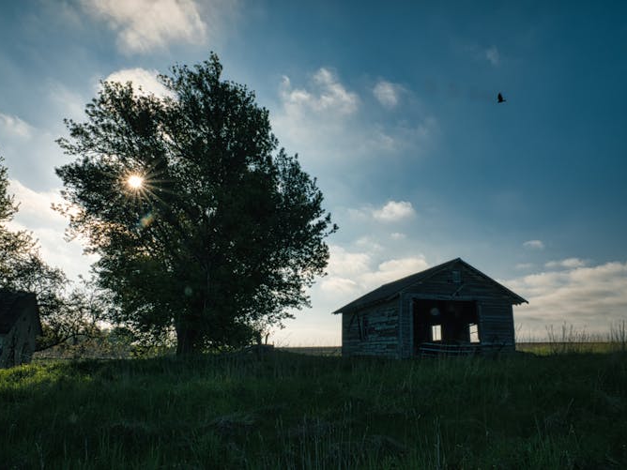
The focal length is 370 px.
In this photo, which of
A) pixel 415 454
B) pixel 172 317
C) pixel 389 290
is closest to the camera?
pixel 415 454

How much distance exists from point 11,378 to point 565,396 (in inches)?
692

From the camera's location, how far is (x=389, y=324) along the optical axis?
23.0 m

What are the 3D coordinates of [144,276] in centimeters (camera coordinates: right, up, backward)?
(-810, -197, -1768)

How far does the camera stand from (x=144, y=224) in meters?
19.5

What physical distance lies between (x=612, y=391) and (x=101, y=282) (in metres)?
20.7

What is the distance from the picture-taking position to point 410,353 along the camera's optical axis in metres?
21.0

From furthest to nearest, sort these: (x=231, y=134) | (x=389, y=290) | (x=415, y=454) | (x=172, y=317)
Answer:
1. (x=389, y=290)
2. (x=231, y=134)
3. (x=172, y=317)
4. (x=415, y=454)

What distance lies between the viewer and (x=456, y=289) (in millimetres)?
22985

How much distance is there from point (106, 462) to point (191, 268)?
13437 millimetres

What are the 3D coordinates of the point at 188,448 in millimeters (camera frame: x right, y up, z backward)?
(-1934, -3300, -5708)

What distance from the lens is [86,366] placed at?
15597mm

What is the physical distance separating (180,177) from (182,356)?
371 inches

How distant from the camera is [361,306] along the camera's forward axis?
26237 mm

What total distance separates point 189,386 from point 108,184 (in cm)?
1383

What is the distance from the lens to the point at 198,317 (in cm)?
1791

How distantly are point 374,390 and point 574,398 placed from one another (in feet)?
14.2

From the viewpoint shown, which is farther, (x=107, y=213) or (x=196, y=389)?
(x=107, y=213)

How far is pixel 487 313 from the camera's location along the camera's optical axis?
909 inches

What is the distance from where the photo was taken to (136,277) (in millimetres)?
17767

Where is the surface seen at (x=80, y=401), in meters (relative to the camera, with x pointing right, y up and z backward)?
(-5.37, -3.82, -8.50)

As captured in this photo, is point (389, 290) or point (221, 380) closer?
point (221, 380)

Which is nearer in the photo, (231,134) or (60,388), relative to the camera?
(60,388)
